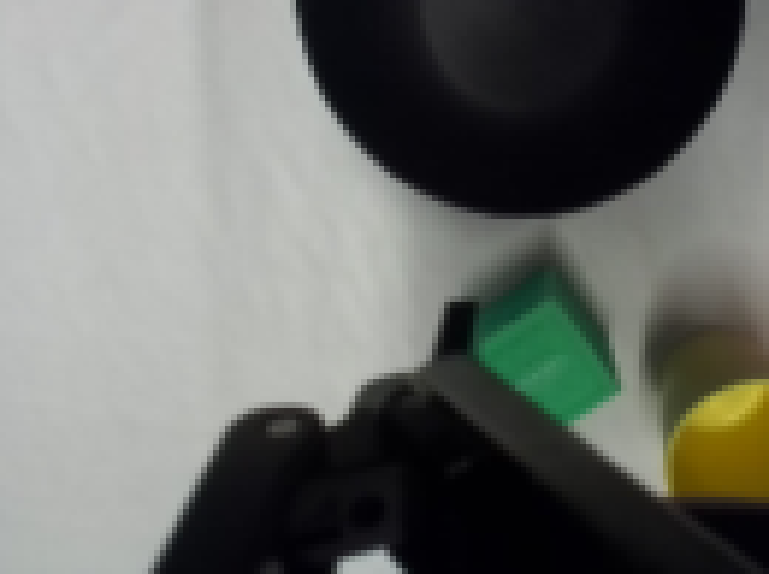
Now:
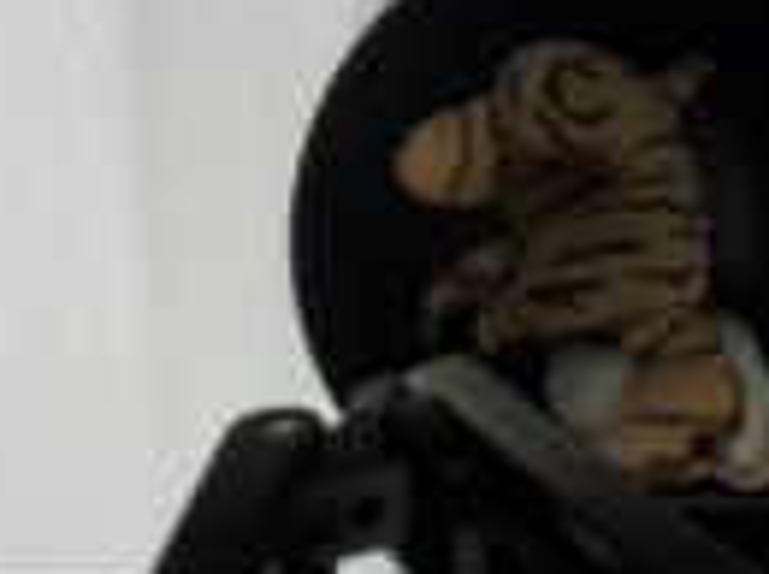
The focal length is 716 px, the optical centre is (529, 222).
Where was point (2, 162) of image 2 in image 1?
out of view
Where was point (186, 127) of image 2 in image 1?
out of view
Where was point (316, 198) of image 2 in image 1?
out of view
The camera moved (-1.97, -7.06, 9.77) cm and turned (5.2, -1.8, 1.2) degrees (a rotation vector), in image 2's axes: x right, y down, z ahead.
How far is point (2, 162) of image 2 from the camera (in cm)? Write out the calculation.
Same point in image 1: out of view, so can't triangulate
Depth ≈ 25.2 cm
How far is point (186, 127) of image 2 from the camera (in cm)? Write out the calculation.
Same point in image 1: out of view, so can't triangulate
Depth ≈ 24.8 cm
